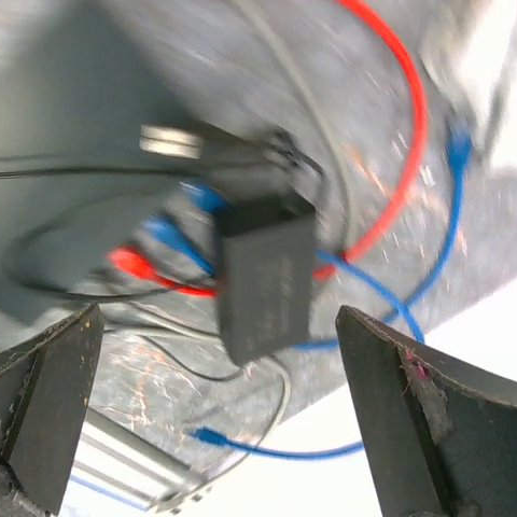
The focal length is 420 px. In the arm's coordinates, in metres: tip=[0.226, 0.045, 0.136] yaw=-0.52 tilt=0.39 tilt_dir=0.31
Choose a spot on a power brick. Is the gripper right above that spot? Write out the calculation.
Power brick: at (264, 274)
Where the gripper would land: (168, 197)
Gap right in the picture ≈ 0.049 m
Gap up in the picture ≈ -0.043 m
Picture right, in the arm's axes = (cos(yaw), sin(yaw)) = (cos(-0.52), sin(-0.52)) = (0.868, -0.497)
Picture up, in the arm's axes = (-sin(yaw), cos(yaw)) = (0.497, 0.868)
Move = gap right × picture right + gap up × picture up = 0.049 × (0.868, -0.497) + (-0.043) × (0.497, 0.868) = (0.021, -0.062) m
Target = tip + move = (0.226, 0.045) + (0.021, -0.062) = (0.247, -0.017) m
Distance to move = √(0.021² + (-0.062)²) = 0.065 m
Lined up (within 0.02 m)? 0.065 ≥ 0.02, so no
